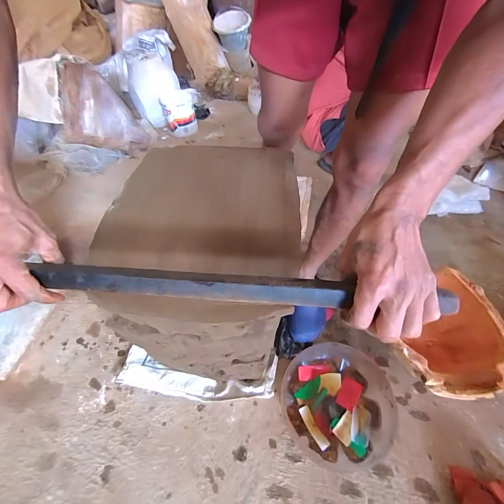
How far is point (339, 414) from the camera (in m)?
0.588
